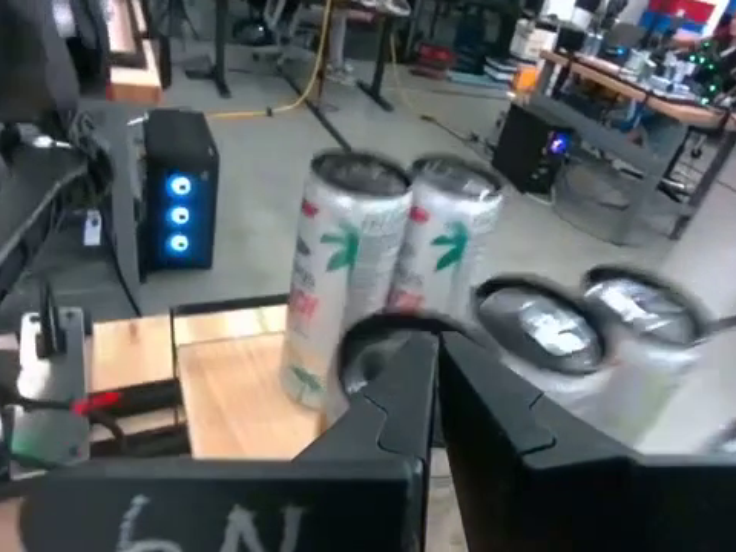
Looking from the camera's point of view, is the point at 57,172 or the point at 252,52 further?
the point at 252,52

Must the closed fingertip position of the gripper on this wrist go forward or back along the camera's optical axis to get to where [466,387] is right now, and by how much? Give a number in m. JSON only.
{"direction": "back", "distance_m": 0.030}

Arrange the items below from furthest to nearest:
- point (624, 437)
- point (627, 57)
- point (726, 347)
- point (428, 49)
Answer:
point (428, 49) > point (627, 57) > point (726, 347) > point (624, 437)

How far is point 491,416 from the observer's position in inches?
2.66

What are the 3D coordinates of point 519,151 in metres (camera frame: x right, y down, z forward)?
(1.020, -0.842, 3.294)

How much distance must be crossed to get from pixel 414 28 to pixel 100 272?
165.08 inches

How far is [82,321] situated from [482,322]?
1.546 ft

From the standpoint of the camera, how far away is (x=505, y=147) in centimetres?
341.1

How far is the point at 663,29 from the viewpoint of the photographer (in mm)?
3200

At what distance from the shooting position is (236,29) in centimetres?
408.5

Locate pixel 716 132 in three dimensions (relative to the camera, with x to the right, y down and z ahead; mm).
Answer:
(2056, -845, 2786)

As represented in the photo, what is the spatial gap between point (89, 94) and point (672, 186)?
11.929 ft

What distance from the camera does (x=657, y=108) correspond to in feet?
8.420

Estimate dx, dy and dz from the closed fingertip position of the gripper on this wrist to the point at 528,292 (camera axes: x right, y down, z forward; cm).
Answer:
(4.6, -1.1, 8.5)

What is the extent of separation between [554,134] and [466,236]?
3.146m

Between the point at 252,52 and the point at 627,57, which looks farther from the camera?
the point at 252,52

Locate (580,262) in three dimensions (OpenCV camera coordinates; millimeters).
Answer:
(1159, -72, 2651)

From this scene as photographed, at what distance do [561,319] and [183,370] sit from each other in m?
0.248

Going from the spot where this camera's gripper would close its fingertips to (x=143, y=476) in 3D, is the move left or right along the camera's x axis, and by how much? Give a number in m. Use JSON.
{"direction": "left", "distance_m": 0.033}

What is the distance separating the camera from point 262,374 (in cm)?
33.9

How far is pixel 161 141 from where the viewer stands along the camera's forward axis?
175.1cm

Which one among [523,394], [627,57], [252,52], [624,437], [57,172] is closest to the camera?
[523,394]

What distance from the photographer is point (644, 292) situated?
8.31 inches

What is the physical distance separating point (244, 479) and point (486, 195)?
0.819 ft

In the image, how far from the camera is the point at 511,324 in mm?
176

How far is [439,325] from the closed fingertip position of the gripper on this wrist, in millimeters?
58
